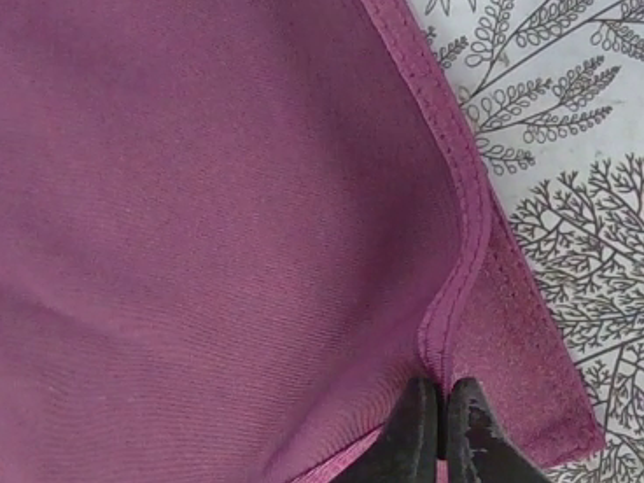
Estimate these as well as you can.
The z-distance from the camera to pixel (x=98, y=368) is 21.1 cm.
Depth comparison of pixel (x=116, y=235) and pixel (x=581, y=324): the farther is pixel (x=116, y=235).
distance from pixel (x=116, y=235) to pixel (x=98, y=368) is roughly 3.9 cm
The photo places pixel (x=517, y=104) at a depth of 15.2 cm.
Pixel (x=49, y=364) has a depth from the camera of 21.6 cm.
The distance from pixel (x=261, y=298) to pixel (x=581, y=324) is 7.6 cm.
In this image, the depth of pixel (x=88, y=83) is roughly 18.5 cm.
